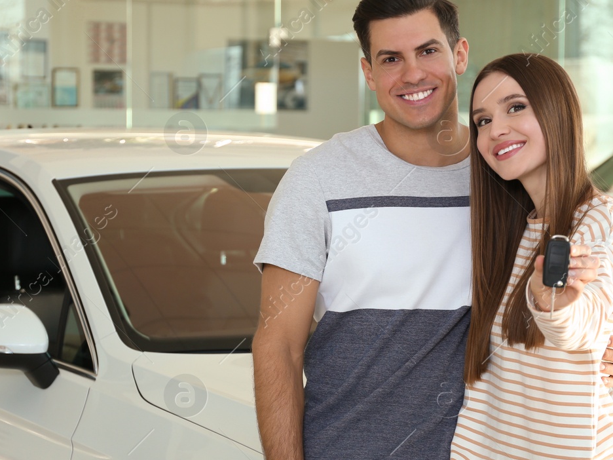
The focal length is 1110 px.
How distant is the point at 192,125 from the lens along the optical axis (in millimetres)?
11347

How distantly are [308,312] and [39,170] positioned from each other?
51.5 inches

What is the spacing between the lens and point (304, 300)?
6.97ft

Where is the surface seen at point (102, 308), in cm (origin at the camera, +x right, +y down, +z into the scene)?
(-51, 20, 280)

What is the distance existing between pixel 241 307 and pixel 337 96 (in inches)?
371

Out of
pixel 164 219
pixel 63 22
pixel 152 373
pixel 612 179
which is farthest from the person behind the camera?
pixel 63 22

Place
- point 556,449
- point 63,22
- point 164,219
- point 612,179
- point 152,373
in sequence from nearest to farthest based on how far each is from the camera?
point 556,449
point 152,373
point 164,219
point 612,179
point 63,22

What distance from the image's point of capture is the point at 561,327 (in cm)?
175

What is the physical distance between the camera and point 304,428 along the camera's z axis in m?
2.15

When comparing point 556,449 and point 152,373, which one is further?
point 152,373

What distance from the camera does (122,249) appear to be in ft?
10.0

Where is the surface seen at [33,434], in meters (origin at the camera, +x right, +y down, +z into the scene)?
(-0.68, 0.51, 2.76)

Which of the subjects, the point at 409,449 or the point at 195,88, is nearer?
the point at 409,449

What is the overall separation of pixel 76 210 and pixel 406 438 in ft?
4.36

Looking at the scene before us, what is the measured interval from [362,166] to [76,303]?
1.00 metres

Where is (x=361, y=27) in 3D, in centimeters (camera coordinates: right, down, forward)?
(11, -42, 231)

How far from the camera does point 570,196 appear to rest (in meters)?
1.98

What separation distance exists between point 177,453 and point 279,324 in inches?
19.2

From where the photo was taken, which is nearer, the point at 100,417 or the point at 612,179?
the point at 100,417

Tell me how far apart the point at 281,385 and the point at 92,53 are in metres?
9.33

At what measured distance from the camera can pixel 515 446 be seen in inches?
77.1

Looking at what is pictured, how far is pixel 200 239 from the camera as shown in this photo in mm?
3305

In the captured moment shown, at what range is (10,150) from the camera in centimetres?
335
